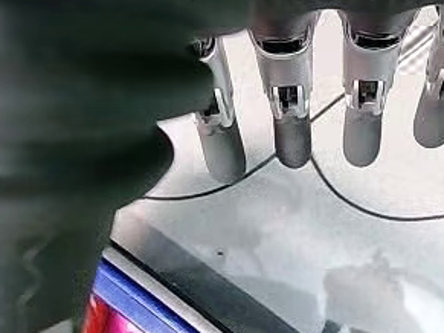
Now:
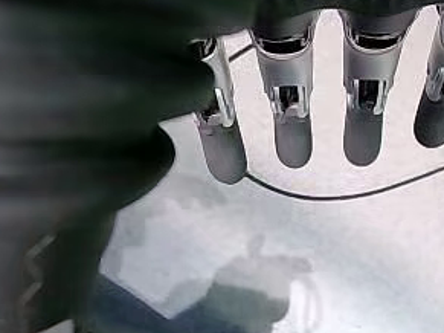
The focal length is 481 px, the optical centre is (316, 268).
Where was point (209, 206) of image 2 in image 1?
[314, 228]
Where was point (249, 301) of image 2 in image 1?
[348, 310]
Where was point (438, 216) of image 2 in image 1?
out of view
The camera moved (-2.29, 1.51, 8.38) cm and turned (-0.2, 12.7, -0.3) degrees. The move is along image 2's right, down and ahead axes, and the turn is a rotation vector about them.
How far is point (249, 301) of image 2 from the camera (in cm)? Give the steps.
In image 1: (348, 310)
Lens distortion: small
Without the rotation = (348, 310) rotated by (0.2, -12.7, 0.3) degrees = (241, 309)
Shift in x = 241 - 249 = -8 px, too small to triangulate
Depth by eye ~ 54.8 cm
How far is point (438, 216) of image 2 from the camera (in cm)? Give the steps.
In image 1: out of view, so can't triangulate
Depth by eye ~ 58.5 cm
